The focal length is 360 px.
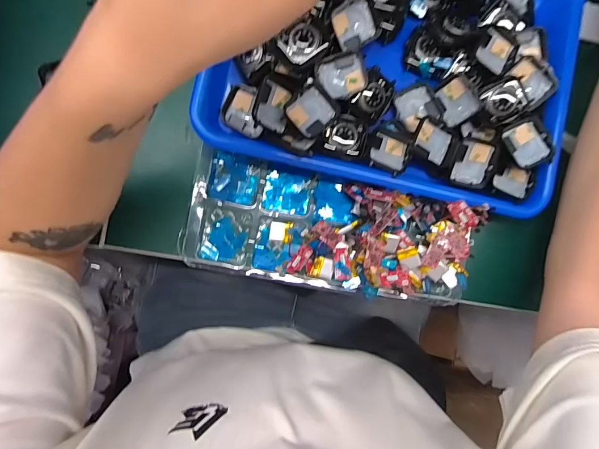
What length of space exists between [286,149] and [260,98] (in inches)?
1.79

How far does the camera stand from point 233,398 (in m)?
0.249

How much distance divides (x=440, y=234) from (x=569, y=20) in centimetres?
23.7

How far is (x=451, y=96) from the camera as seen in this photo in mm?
330

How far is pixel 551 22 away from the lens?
13.68 inches

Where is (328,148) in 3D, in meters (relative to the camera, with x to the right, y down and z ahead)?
(0.025, -0.066, 0.310)

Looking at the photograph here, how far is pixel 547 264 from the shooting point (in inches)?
12.54

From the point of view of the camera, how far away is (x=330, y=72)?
1.017 ft

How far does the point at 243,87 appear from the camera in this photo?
0.305m

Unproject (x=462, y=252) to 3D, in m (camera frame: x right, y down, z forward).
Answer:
(0.146, 0.025, 0.323)

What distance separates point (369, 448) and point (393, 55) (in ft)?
1.071

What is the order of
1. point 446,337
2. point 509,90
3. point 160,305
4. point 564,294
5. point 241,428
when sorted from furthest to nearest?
point 446,337 → point 160,305 → point 509,90 → point 564,294 → point 241,428

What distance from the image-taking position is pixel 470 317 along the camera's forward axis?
2.508ft

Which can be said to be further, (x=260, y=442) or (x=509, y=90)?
(x=509, y=90)

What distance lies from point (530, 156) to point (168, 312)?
44.3cm

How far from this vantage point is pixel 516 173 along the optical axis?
1.097 ft

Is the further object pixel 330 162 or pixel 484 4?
pixel 484 4

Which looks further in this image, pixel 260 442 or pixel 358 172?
pixel 358 172

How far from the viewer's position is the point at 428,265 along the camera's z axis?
331mm

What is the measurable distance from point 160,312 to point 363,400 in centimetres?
29.6

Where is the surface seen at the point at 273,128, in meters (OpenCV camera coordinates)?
(-0.022, -0.079, 0.295)

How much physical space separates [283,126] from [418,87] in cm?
13.2

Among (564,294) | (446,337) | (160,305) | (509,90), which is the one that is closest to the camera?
(564,294)
